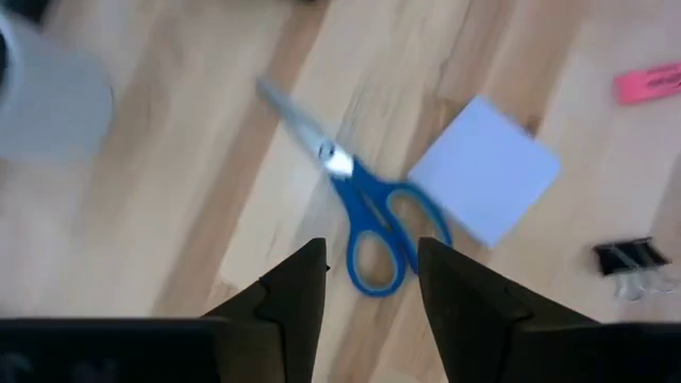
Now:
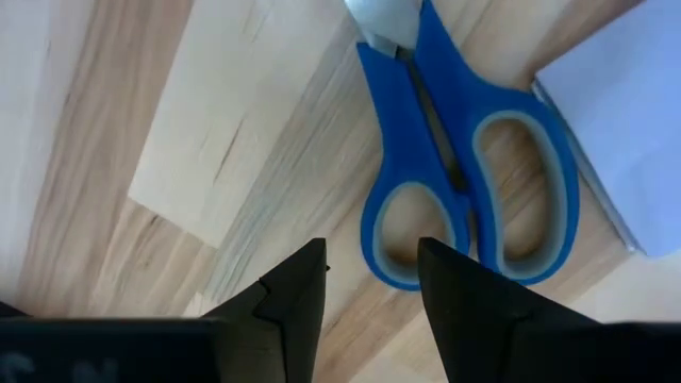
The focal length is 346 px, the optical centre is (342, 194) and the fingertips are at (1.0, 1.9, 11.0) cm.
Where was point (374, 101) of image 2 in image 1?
[339, 200]
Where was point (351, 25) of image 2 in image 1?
[324, 175]
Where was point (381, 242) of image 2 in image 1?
[361, 271]
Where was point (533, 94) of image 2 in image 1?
[409, 183]
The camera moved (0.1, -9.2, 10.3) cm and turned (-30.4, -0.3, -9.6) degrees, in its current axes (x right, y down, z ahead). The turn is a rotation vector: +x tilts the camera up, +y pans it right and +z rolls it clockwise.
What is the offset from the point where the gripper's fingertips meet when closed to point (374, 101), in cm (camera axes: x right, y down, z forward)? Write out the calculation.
Match in image 1: (339, 200)
Lens distortion: small
With the camera's turn undone = (339, 200) rotated by (30.4, 0.3, 9.6) degrees = (357, -1)
Shift in y = -1 − 101 = -102 px
Pixels from centre = -1 − 194 = -195 px
Depth = (focal length × move down − pixels from centre × move ahead) ÷ shift = (346 × (-9.2) − (-195) × 10.3) ÷ (-102) = (-3183.2 − (-2008.5)) ÷ (-102) = -1174.7 ÷ (-102) = 11.5 cm
Right of the camera = (x − centre x) × depth ÷ focal length = (374 − 342) × 11.5 ÷ 346 = 1.1 cm
Down from the camera = (y − centre y) × depth ÷ focal length = (101 − 194) × 11.5 ÷ 346 = -3.1 cm
From the fingertips = (right, down, depth) − fingertips = (1.1, -3.1, 11.5) − (1.0, 1.9, 11.0) = (0.1, -5.0, 0.5) cm
Between the fingers? no
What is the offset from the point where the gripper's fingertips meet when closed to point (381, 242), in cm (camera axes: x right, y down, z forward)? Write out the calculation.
Match in image 1: (361, 271)
Lens distortion: small
With the camera's turn undone = (361, 271) rotated by (30.4, 0.3, 9.6) degrees = (366, 86)
Shift in y = 86 − 242 = -156 px
Pixels from centre = 86 − 194 = -108 px
Depth = (focal length × move down − pixels from centre × move ahead) ÷ shift = (346 × (-9.2) − (-108) × 10.3) ÷ (-156) = (-3183.2 − (-1112.4)) ÷ (-156) = -2070.8 ÷ (-156) = 13.3 cm
Right of the camera = (x − centre x) × depth ÷ focal length = (381 − 342) × 13.3 ÷ 346 = 1.5 cm
Down from the camera = (y − centre y) × depth ÷ focal length = (242 − 194) × 13.3 ÷ 346 = 1.8 cm
From the fingertips = (right, down, depth) − fingertips = (1.5, 1.8, 13.3) − (1.0, 1.9, 11.0) = (0.5, -0.1, 2.3) cm
Between the fingers? no
